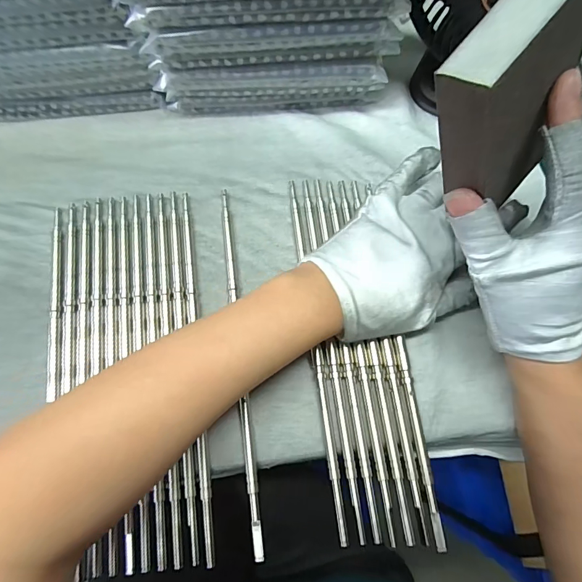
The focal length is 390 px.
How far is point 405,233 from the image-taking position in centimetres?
26.0

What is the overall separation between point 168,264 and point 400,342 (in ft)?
0.603

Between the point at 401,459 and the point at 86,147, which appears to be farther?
the point at 86,147

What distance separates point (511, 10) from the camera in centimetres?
14.7

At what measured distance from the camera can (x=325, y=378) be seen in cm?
27.3

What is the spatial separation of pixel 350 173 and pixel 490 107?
0.185 meters

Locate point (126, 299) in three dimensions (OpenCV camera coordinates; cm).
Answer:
(-12.2, 0.7, 28.8)

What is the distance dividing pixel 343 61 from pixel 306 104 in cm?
5.6

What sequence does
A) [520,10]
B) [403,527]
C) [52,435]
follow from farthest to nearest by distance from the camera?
[403,527], [52,435], [520,10]

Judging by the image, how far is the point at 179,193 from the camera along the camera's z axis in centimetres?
32.1

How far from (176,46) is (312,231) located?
0.164m

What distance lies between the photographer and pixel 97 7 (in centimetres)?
26.1

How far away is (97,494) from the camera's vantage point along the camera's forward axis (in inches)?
6.45

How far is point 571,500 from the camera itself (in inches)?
9.45

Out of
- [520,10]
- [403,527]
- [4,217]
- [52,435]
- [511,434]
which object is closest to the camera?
[520,10]

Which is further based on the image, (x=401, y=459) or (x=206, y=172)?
(x=206, y=172)

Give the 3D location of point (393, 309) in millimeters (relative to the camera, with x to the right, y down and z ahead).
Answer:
(67, 12, 250)

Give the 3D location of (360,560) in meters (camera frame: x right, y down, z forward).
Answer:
(0.064, 0.247, 0.354)

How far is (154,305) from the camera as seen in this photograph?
28.7 centimetres

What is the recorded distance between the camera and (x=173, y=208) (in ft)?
1.035

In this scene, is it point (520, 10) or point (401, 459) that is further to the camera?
point (401, 459)

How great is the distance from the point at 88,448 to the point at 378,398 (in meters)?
0.180

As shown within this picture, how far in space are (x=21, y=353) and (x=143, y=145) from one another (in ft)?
0.647
